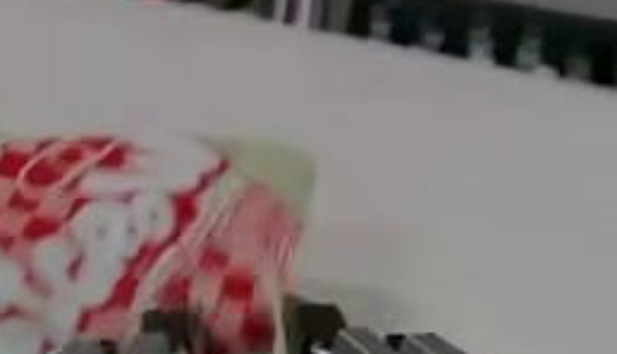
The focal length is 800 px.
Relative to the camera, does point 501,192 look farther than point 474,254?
Yes

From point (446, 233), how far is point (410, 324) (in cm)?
6.9

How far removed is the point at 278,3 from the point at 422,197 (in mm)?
658

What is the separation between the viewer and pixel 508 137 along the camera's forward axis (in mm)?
463

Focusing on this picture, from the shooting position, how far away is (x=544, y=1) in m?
1.025

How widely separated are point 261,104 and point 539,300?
0.191 metres

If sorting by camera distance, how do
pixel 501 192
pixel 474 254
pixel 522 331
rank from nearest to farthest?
pixel 522 331
pixel 474 254
pixel 501 192

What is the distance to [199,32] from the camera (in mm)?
534

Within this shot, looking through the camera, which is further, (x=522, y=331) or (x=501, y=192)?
(x=501, y=192)

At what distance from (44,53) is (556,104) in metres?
0.319

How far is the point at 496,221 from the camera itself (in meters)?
0.388

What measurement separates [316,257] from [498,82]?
240 mm

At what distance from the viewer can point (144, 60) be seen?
1.593ft

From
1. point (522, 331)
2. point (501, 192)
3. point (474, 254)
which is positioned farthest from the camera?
point (501, 192)

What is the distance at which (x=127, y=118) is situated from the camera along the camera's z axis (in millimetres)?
419

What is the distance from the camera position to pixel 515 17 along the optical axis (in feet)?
4.068

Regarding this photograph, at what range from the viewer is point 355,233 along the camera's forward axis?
0.363 m

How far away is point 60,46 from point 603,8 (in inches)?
29.45

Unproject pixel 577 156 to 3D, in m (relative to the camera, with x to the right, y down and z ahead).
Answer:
(0.146, -0.012, 0.454)

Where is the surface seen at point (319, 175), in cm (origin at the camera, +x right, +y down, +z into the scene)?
(0.4, -0.1, 39.9)

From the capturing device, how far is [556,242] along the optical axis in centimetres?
37.9

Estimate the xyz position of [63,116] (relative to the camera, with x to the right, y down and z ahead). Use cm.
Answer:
(-13.2, -3.3, 41.2)
